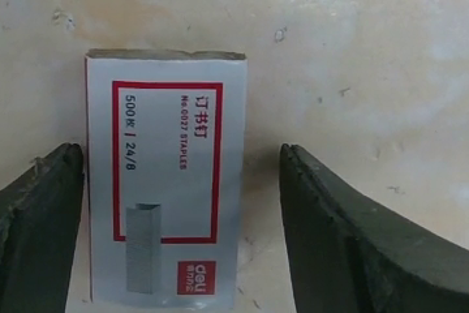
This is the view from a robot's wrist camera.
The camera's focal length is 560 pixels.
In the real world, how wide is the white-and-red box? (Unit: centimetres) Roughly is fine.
4 cm
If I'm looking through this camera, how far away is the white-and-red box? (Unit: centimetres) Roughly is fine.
13 cm
